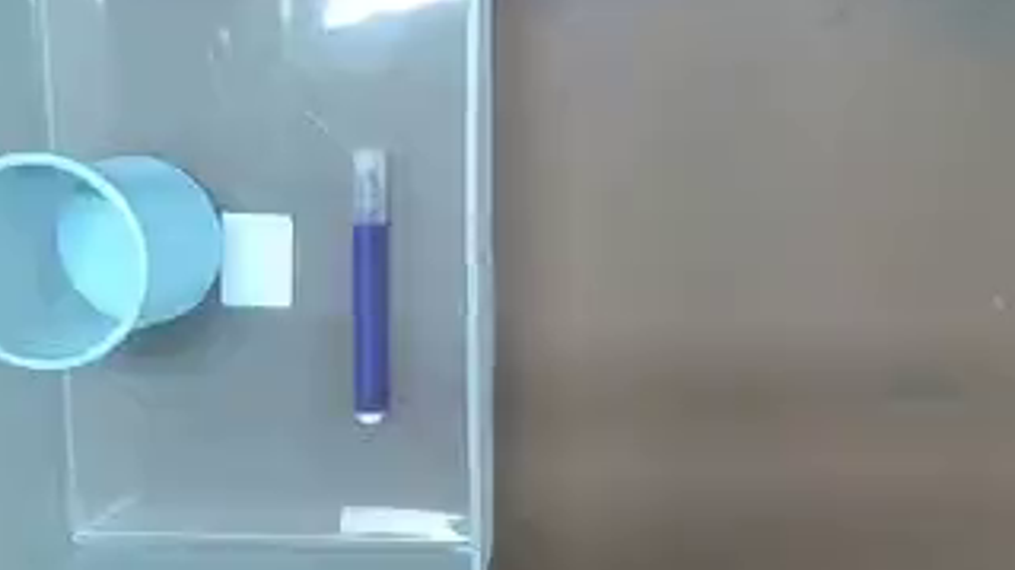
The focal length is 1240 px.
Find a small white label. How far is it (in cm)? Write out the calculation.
Location: (256, 237)
Edge pixels: (256, 214), (256, 307)
Span in pixels = 307 - 214 = 93 px
Physical span ≈ 4.5 cm
Depth = focal length × physical span / span in pixels = 1240 × 4.5 / 93 = 60.0 cm
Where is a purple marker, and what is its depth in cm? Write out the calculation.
Location: (367, 163)
Edge pixels: (372, 151), (372, 421)
Span in pixels = 421 - 151 = 270 px
Physical span ≈ 13.1 cm
Depth = focal length × physical span / span in pixels = 1240 × 13.1 / 270 = 60.2 cm
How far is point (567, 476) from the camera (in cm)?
62.0
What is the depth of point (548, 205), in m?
0.60
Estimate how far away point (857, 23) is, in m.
0.58
